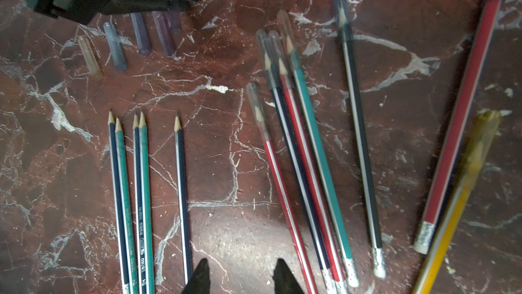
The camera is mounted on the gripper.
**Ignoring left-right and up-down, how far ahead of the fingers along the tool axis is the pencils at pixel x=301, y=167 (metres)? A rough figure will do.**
roughly 0.07 metres

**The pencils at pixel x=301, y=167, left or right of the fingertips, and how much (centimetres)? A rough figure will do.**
right 4 centimetres

